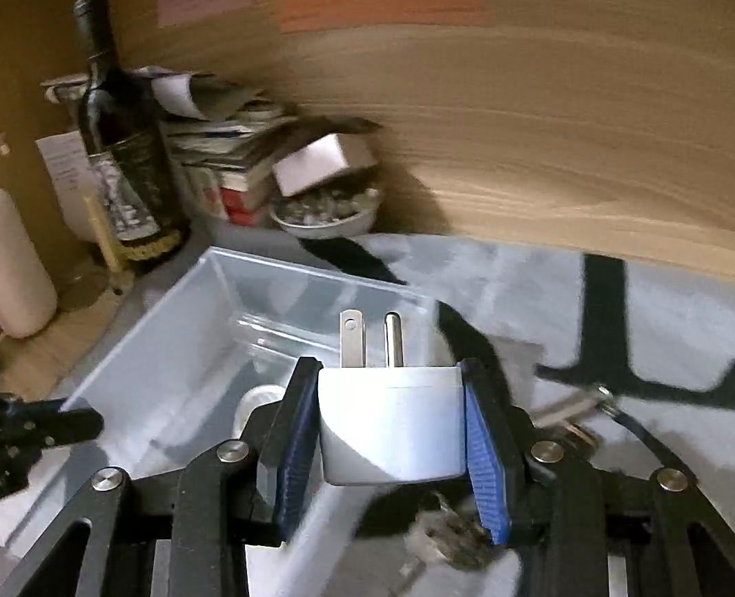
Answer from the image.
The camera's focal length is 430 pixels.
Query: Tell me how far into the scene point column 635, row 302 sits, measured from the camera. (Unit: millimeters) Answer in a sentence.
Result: The camera is 299 mm from point column 635, row 302.
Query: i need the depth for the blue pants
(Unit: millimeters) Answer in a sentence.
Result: I can't tell, because I don't see any blue pants.
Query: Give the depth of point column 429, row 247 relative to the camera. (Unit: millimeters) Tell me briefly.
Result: Somewhere near 381 mm.
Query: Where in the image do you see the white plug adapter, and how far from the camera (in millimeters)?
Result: column 390, row 425, 107 mm
